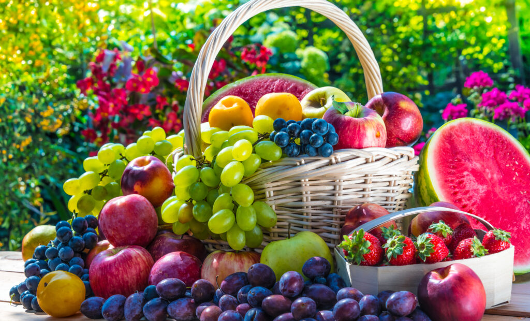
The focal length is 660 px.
How far is the spot at pixel x=399, y=104 from where the picture was taken?
(A) 141.2 centimeters
(B) 223.0 centimeters
(C) 89.4 centimeters
(D) 56.6 centimeters

C

Estimate depth: the red apple near x=120, y=271.
(A) 106.4 centimeters
(B) 75.2 centimeters
(C) 53.1 centimeters

B

how far apart the strawberry near x=362, y=249 and the green apple near x=294, y=252
(A) 10.4 centimeters
(B) 18.3 centimeters

A

Where along the depth axis is the strawberry near x=362, y=249, counting from the camera?
(A) 38.7 centimeters
(B) 64.6 centimeters

B

I'd like the distance from the camera to the green apple near x=294, y=252.
(A) 72.8 centimeters
(B) 105.9 centimeters
(C) 50.0 centimeters
(D) 154.2 centimeters

A

How far does the camera sit from the wooden strawberry punnet near x=414, y=273?
(A) 65.8 centimeters
(B) 304.6 centimeters
(C) 655.3 centimeters
(D) 141.6 centimeters

A

Distance of the spot at pixel x=439, y=192 from camera < 200 centimeters?
(A) No
(B) Yes

B

How much distance lies between the red apple near x=120, y=271 and the wooden strawberry punnet near x=414, y=273, point to point?
(A) 48.3 centimeters
(B) 32.9 centimeters
(C) 22.4 centimeters
(D) 15.3 centimeters

B

